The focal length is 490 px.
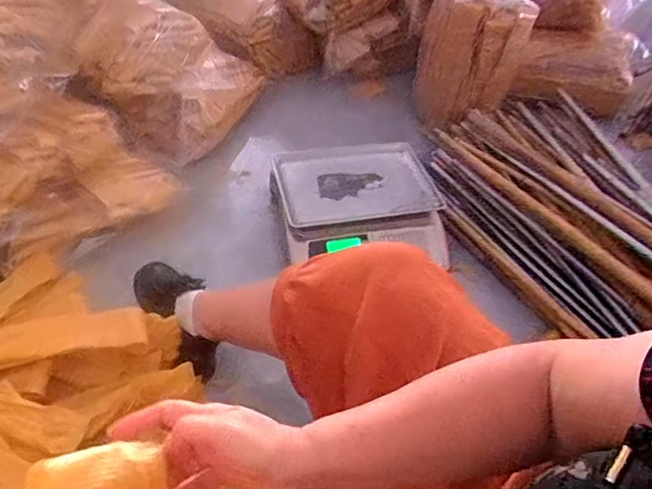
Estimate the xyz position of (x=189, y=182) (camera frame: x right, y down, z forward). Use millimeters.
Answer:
(-308, -139, 1113)

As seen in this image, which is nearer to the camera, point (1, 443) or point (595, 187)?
point (1, 443)

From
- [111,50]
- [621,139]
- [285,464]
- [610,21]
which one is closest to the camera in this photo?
[285,464]

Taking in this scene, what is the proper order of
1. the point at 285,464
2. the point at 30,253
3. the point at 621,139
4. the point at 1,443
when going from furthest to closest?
the point at 621,139 → the point at 30,253 → the point at 1,443 → the point at 285,464

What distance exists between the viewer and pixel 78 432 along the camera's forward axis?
0.652m

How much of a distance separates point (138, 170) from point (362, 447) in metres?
0.837

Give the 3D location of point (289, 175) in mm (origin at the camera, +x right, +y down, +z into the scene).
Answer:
(-83, -157, 1117)

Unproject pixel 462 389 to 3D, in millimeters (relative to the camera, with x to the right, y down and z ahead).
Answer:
(105, 111, 381)

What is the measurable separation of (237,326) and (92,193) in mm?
465

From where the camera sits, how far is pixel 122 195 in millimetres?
1015

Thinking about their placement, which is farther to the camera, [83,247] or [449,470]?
[83,247]

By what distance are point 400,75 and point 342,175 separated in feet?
2.589

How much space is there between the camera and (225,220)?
113.1cm

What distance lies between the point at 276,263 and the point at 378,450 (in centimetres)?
83.1

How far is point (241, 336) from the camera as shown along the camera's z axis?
759 millimetres

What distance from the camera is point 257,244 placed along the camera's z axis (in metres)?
1.170

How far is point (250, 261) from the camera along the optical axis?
1150 mm

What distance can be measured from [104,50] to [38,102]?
21.2 cm

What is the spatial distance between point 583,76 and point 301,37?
0.828m

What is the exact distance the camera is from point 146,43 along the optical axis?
3.793 ft

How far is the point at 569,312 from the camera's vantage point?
99.9 centimetres

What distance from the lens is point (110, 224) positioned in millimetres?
1010

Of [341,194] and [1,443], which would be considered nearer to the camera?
[1,443]
